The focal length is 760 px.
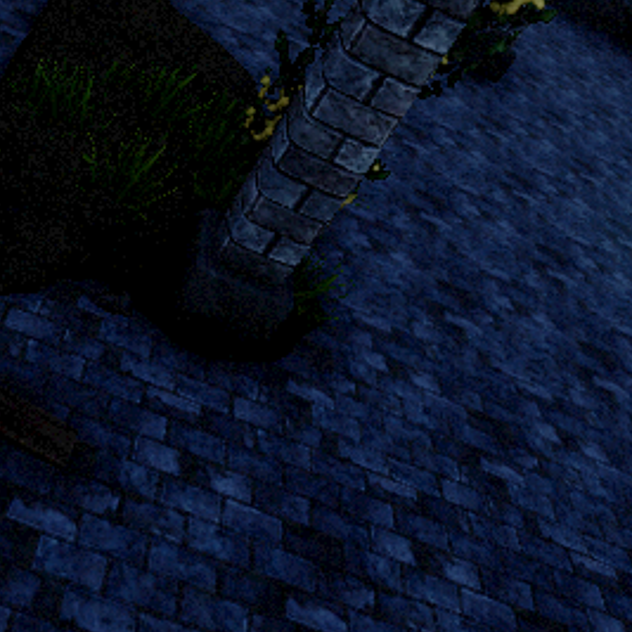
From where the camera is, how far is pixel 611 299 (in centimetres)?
877

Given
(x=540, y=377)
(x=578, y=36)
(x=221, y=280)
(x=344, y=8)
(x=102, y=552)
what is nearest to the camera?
(x=102, y=552)

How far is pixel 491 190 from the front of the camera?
927cm

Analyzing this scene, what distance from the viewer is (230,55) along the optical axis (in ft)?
27.2

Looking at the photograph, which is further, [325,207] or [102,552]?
[325,207]

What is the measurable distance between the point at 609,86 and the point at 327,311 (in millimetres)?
12213

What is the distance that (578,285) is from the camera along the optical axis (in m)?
8.61

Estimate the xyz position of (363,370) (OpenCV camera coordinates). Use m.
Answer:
(0.29, 0.36, 5.75)

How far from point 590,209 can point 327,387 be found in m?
6.28

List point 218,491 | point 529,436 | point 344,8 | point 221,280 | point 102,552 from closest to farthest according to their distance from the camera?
1. point 102,552
2. point 218,491
3. point 221,280
4. point 529,436
5. point 344,8

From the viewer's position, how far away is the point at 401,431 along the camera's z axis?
5.51 metres

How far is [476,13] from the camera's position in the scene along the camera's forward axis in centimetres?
417

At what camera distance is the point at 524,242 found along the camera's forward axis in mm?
8699

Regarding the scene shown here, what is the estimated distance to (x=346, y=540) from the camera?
4.62 m

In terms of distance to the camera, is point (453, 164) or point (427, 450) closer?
point (427, 450)

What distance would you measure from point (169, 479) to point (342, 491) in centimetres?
115

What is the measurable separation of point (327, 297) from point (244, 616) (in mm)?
2765

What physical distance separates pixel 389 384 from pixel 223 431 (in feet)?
5.20

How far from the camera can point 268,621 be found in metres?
4.00

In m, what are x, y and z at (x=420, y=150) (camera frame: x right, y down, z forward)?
(1.15, -1.97, 9.09)

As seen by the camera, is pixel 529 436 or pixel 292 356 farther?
pixel 529 436

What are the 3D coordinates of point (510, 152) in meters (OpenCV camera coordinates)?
(2.45, -2.21, 10.48)

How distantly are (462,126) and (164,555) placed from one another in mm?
7887
